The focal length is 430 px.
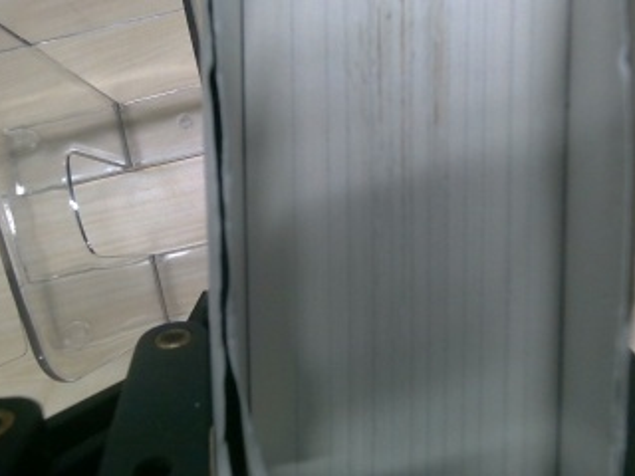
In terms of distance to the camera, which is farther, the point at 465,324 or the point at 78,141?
the point at 78,141

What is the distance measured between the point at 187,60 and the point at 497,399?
261mm

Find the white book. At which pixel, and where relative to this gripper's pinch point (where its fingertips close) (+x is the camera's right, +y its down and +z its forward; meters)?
(407, 229), offset (0.004, -0.008, -0.053)

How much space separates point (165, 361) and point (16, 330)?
255 mm

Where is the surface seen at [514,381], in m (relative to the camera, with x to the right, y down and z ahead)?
(0.028, 0.021, 0.062)

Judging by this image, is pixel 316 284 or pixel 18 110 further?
pixel 18 110

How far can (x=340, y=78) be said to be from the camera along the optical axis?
58 millimetres

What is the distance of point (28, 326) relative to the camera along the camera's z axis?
0.142 meters

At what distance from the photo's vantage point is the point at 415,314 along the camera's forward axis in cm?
6.1

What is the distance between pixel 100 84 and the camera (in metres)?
0.259

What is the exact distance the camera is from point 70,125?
0.259 metres

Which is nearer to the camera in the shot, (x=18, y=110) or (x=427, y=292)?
(x=427, y=292)

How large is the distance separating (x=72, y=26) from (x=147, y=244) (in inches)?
5.52

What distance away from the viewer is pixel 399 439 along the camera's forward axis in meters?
0.062

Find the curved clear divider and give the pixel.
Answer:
[40,217]

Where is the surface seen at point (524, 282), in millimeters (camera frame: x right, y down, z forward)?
(29, 6, 61)

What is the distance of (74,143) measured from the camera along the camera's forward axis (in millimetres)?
260

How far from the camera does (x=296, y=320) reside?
6.1cm

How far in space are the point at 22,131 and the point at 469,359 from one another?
0.961 feet
